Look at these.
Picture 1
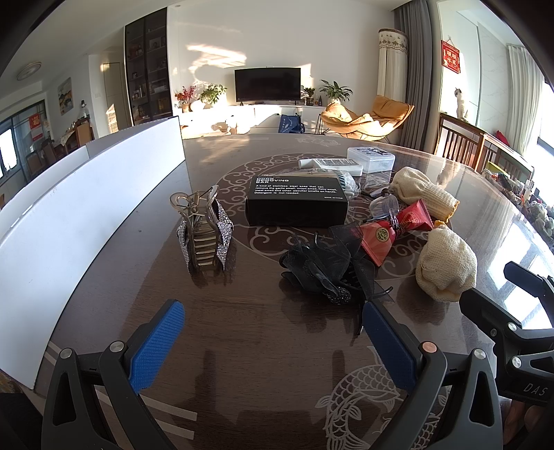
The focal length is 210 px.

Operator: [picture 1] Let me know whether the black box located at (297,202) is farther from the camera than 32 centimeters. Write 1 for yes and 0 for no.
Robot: 0
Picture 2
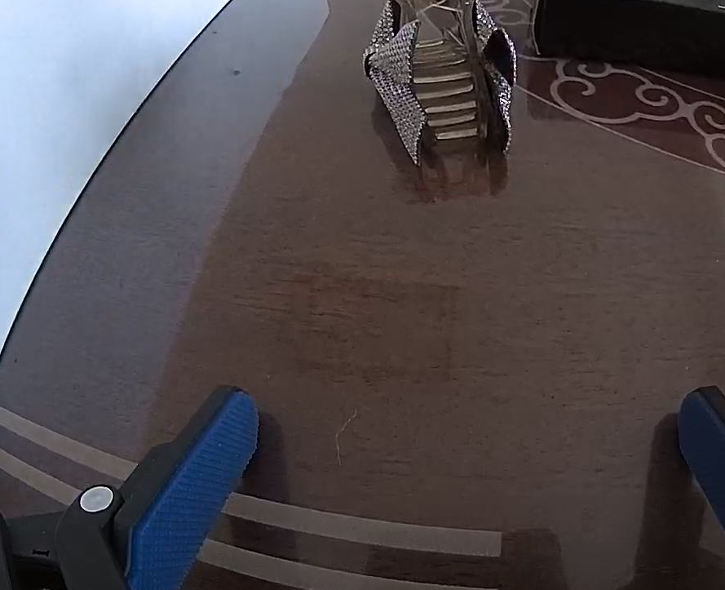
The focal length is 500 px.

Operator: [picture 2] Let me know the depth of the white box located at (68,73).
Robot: The depth is 17 centimeters.
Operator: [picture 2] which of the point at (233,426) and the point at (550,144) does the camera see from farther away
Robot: I'd go with the point at (550,144).
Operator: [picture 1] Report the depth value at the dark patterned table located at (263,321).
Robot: About 15 centimeters.
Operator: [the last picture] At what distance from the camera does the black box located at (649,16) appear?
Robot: 16 centimeters or so.
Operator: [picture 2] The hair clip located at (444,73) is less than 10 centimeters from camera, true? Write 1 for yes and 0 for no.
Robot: 0
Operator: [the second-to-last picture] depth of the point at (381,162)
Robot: I'd say 35 centimeters.
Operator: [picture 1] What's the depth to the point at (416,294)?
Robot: Close to 16 centimeters.
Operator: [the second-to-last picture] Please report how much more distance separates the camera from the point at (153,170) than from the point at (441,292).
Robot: by 18 centimeters
